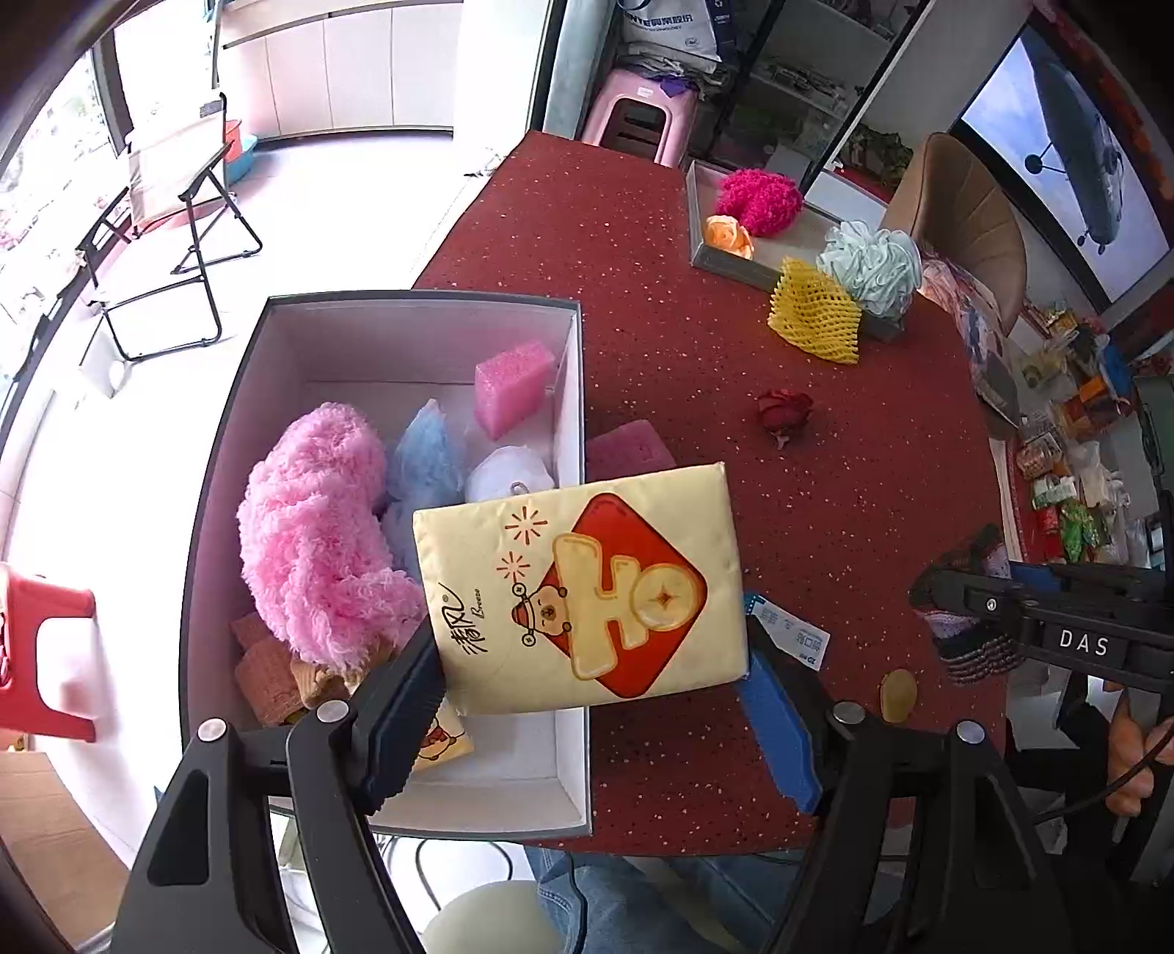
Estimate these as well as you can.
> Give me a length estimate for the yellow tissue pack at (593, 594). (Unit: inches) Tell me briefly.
The physical length of the yellow tissue pack at (593, 594) comes to roughly 2.7 inches.
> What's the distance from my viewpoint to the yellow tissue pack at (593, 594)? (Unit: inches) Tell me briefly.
The depth of the yellow tissue pack at (593, 594) is 3.6 inches.
